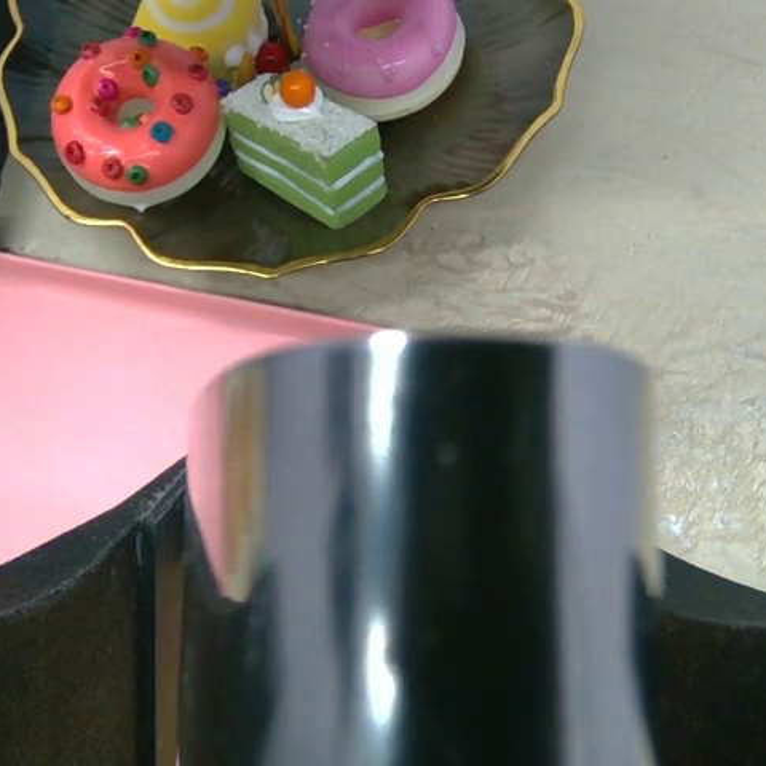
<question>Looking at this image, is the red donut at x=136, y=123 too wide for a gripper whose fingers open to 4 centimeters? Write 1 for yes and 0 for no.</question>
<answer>1</answer>
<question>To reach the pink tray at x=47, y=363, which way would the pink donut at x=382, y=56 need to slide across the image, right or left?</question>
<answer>Left</answer>
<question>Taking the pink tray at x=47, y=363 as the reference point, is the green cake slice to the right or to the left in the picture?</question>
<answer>Right</answer>
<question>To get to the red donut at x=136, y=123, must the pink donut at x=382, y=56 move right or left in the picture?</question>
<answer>Left</answer>
